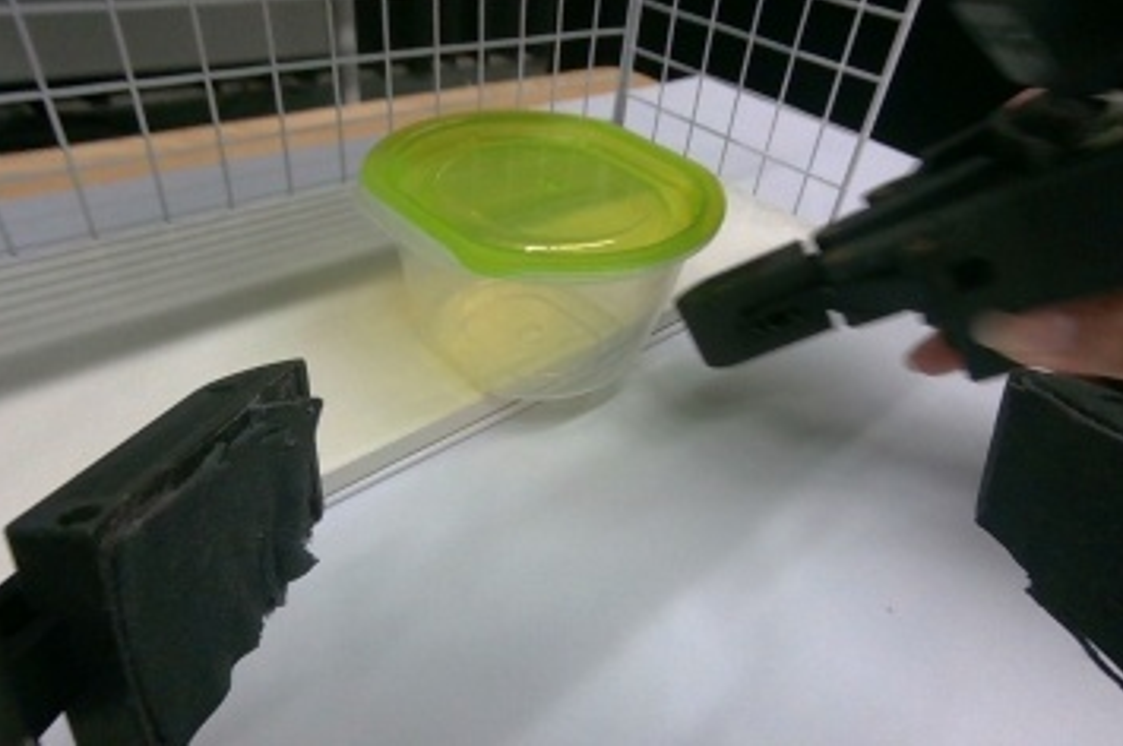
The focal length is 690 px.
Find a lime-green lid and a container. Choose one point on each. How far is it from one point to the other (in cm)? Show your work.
Lime-green lid: pixel (545, 194), depth ≈ 22.7 cm
Container: pixel (504, 276), depth ≈ 17.9 cm
Difference in the image plane ≈ 3.4 cm
Depth difference = 22.7 − 17.9 = 4.8 cm
Total distance = √(difference in the image plane² + depth difference²) = √(3.4² + 4.8²) = 5.9 cm
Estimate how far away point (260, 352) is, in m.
0.22
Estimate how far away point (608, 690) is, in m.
0.17
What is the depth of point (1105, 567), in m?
0.07
